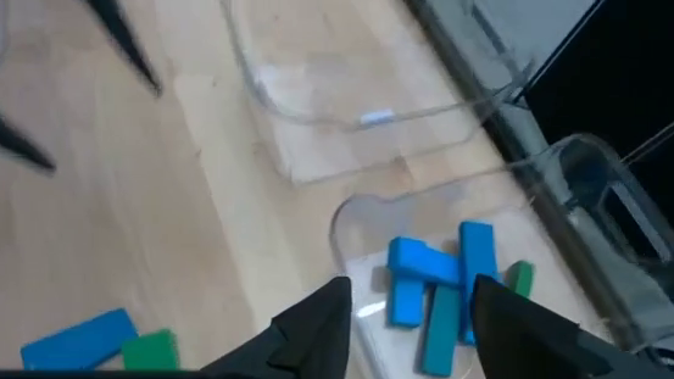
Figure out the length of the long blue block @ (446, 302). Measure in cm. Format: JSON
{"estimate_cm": 7.1}
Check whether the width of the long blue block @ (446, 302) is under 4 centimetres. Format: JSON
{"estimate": true}
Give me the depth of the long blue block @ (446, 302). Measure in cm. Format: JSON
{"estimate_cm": 33.5}
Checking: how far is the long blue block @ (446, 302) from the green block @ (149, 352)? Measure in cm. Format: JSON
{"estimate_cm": 22.5}
